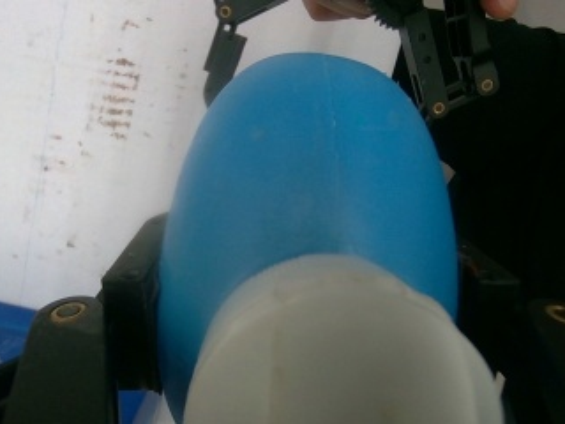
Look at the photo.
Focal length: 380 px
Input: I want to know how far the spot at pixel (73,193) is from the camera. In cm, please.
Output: The camera is 38cm from the spot at pixel (73,193).
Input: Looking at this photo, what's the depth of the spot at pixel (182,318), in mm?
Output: Depth: 73mm.
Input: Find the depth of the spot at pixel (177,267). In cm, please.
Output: I'd estimate 8cm.
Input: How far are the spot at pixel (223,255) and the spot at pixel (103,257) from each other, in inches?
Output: Looks like 15in.
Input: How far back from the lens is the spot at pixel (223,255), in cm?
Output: I'd say 7cm.
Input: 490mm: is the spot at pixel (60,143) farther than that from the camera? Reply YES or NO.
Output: NO
